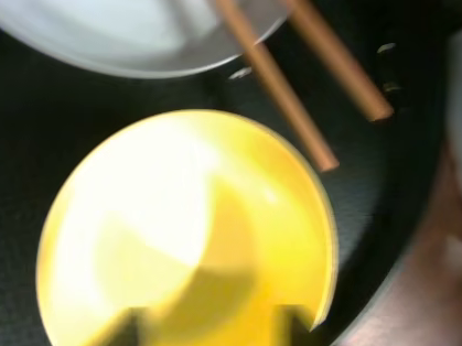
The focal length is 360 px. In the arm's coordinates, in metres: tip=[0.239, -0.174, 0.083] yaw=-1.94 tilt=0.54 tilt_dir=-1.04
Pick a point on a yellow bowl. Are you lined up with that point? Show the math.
Yellow bowl: at (190, 235)
Going straight down, the gripper lands at: (153, 259)
Gap right in the image ~ 0.018 m
Gap up in the image ~ 0.011 m
Image right, in the arm's axes = (cos(yaw), sin(yaw)) = (cos(-1.94), sin(-1.94)) = (-0.361, -0.933)
Image up, in the arm's axes = (-sin(yaw), cos(yaw)) = (0.933, -0.361)
Move = gap right * image right + gap up * image up = 0.018 * (-0.361, -0.933) + 0.011 * (0.933, -0.361) = (0.004, -0.021) m
New position = tip + move = (0.239, -0.174) + (0.004, -0.021) = (0.243, -0.195) m
Length of the move = sqrt(0.004**2 + (-0.021)**2) = 0.021 m
Lined up (within 0.02 m)? 0.021 >= 0.02, so no
